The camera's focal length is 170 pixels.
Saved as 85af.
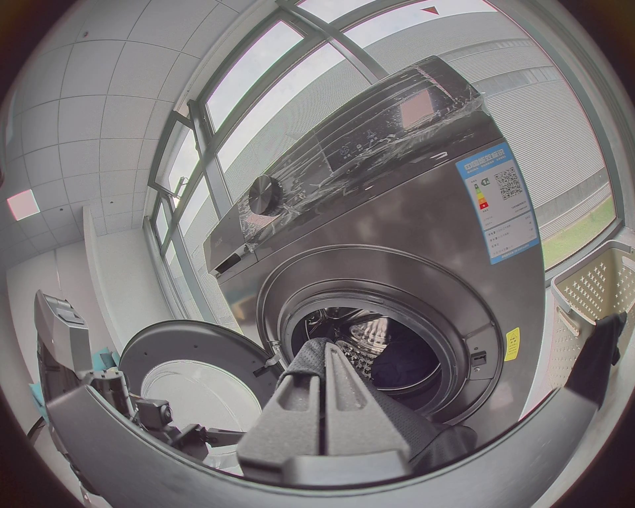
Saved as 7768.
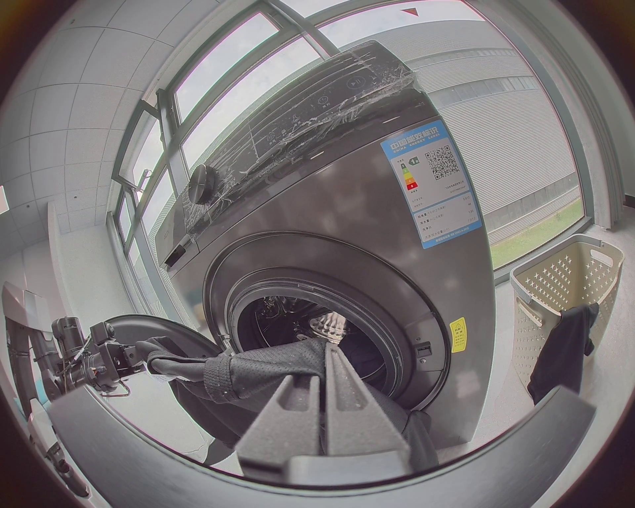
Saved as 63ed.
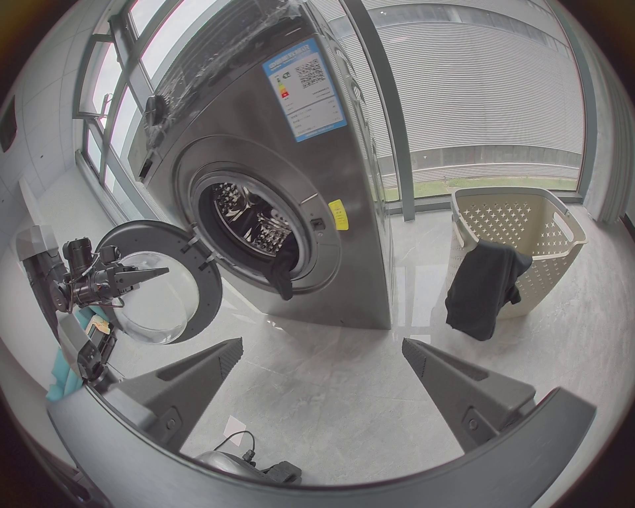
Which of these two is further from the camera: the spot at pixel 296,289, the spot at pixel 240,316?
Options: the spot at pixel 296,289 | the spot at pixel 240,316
the spot at pixel 240,316
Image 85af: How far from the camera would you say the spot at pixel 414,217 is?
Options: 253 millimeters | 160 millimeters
160 millimeters
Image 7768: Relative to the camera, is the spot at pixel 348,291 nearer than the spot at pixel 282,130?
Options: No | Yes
No
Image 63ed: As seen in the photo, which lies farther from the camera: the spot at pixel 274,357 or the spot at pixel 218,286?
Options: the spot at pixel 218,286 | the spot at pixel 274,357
the spot at pixel 274,357
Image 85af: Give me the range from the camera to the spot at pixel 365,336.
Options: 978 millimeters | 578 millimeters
578 millimeters
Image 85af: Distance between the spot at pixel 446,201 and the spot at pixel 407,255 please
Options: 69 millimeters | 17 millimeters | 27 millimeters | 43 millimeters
69 millimeters
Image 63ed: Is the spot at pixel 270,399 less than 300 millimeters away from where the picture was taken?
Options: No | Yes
No
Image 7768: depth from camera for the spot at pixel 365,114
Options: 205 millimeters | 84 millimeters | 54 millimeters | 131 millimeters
131 millimeters
